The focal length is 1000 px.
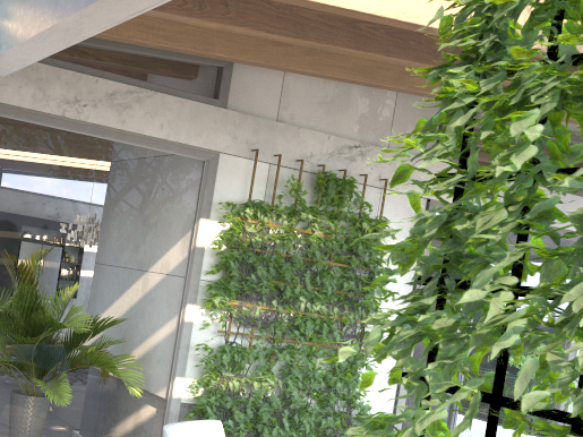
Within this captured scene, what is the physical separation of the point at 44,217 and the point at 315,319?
89.3 inches

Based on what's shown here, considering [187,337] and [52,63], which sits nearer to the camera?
[52,63]

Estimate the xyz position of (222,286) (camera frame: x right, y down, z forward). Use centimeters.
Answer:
(-51, 50, 738)

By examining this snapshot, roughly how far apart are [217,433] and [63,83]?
262cm

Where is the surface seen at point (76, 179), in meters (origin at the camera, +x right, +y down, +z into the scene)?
(-1.52, -0.28, 7.04)

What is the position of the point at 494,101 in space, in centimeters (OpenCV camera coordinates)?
(39, -22, 198)

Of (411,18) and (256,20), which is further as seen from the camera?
(256,20)

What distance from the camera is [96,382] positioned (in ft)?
23.4

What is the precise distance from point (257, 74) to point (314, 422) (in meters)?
2.74

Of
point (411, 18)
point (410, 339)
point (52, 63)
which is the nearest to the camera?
point (410, 339)

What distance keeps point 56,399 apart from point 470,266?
18.4 feet

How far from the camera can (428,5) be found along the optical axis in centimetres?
570

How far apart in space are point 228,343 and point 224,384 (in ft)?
1.01

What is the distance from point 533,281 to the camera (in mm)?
9220

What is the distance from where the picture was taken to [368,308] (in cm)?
811

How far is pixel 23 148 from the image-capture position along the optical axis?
6.85m

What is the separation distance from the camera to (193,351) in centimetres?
749

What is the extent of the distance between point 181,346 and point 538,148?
5.90m

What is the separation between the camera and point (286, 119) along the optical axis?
787 centimetres

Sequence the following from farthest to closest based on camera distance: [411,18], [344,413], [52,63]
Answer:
[344,413]
[52,63]
[411,18]

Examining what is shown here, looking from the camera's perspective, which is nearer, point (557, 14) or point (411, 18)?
point (557, 14)

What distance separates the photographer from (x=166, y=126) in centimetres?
733

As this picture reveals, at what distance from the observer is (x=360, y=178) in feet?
26.9
